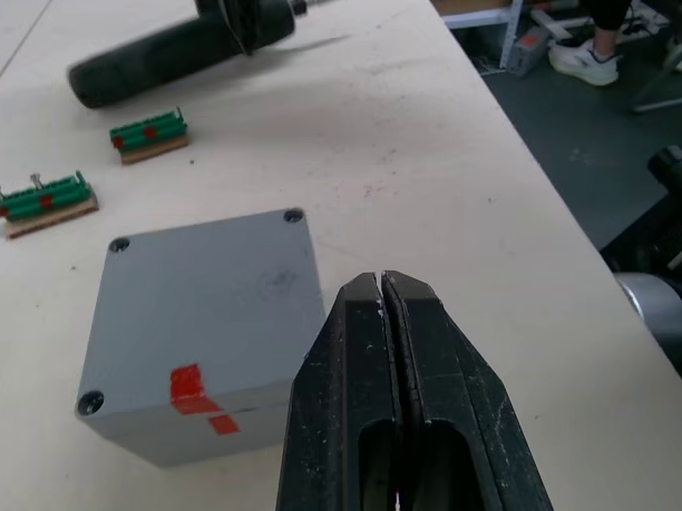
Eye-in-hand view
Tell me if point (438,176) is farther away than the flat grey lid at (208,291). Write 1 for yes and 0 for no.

1

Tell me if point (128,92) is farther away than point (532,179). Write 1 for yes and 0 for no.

1

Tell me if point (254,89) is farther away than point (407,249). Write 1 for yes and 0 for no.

1

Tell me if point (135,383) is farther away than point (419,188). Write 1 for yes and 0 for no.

0

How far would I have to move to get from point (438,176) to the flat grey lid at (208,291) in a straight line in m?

0.159 meters

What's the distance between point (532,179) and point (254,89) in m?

0.206 meters

